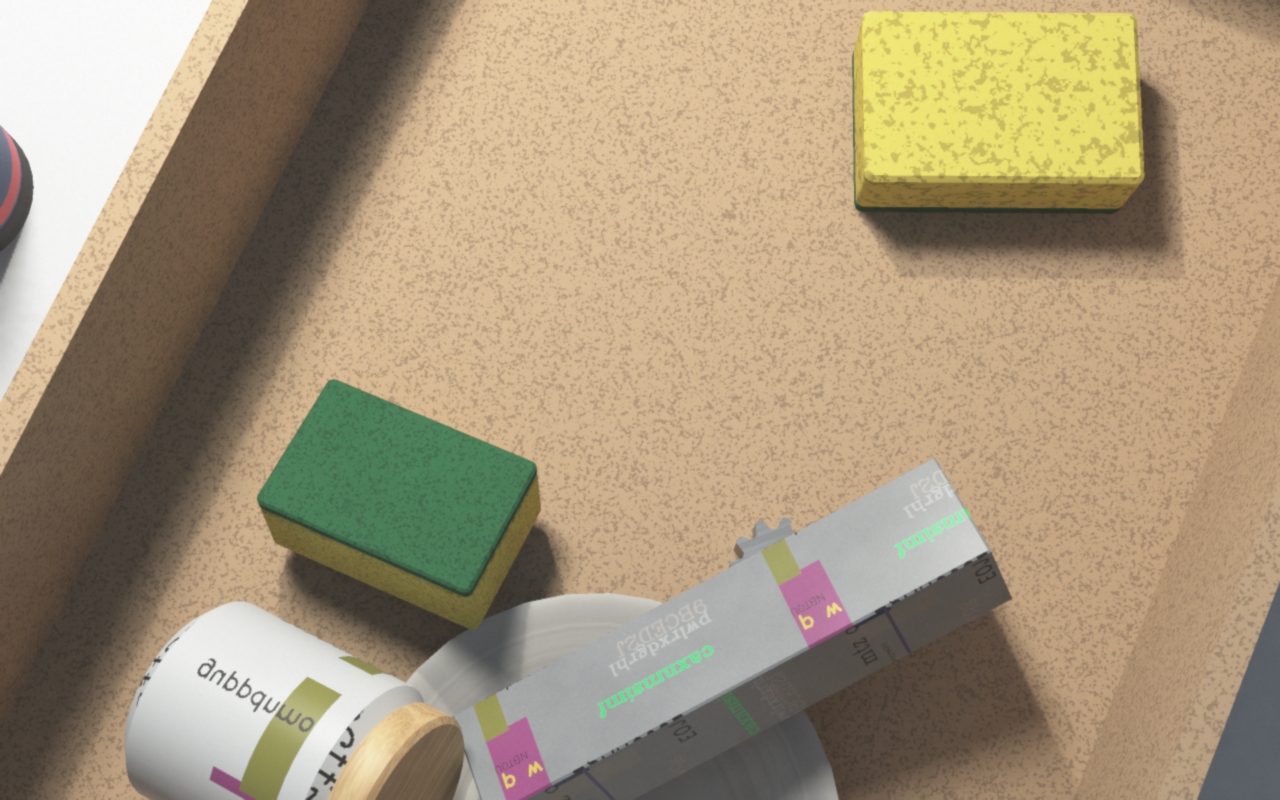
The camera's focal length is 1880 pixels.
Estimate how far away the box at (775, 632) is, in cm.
64.7
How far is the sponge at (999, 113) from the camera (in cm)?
70.7
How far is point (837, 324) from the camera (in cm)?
73.6
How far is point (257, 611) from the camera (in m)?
0.659
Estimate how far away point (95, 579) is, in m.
0.717
